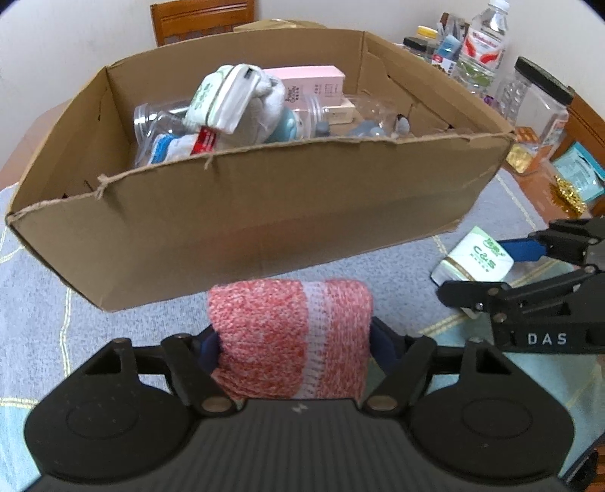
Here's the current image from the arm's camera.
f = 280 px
Is the spot at pixel (473, 45) more distant from the camera than 60 cm? (yes/no)
=> No
How far does the spot at pixel (382, 65) lie from the point of view of this shot? (in cm) A rough figure will do. Number only.
=> 24
What's the depth to the open cardboard box at (264, 211)? (in cm) A rough figure will do. Number only.
=> 12
What's the straight distance from the spot at pixel (382, 65) over to the open cardboard box at (264, 211)? (in cm) A rough figure will do. Number only.
=> 24
The spot at pixel (366, 273) and the spot at pixel (298, 351): which one is nearer to the camera?
=> spot at pixel (298, 351)
